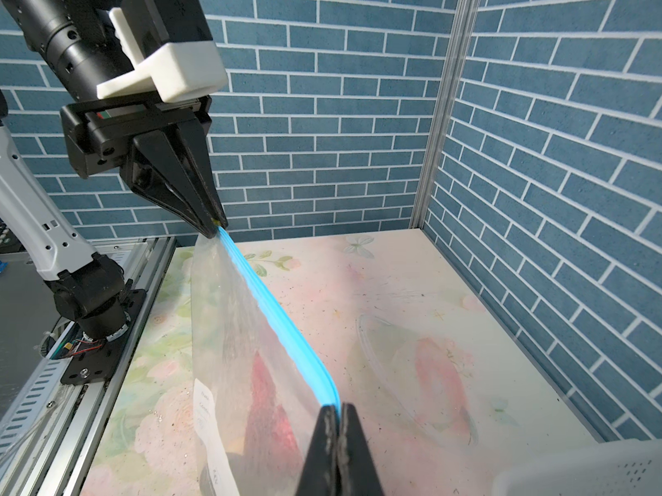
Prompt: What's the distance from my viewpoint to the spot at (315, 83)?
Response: Around 26.1 in

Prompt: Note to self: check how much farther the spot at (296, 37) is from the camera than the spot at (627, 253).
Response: Around 8.8 in

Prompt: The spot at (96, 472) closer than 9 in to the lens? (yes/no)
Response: No

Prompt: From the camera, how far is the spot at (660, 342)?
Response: Around 14.0 in

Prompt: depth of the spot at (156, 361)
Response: Around 18.9 in

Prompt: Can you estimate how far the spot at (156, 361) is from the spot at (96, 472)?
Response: Around 6.0 in

